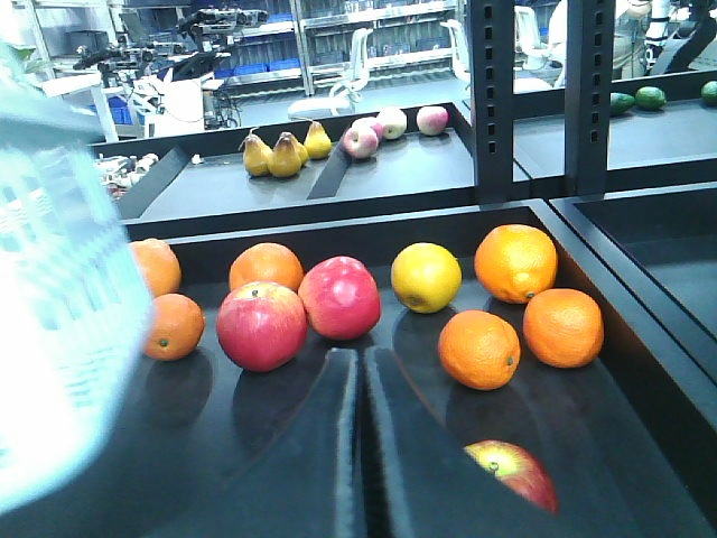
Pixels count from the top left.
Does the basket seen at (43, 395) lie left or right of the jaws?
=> left
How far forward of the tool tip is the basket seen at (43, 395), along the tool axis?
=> 115 mm
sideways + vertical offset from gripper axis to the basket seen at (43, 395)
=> 139 mm to the left, then 80 mm down
